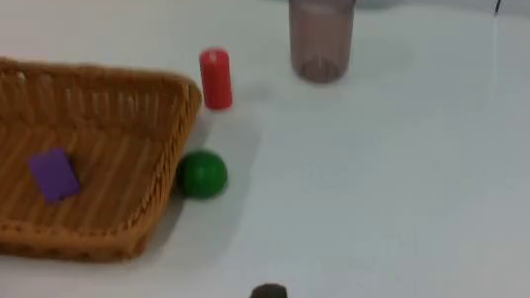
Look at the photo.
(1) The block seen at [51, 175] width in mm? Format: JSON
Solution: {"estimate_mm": 32}
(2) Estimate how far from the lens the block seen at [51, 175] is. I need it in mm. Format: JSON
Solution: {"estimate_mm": 517}
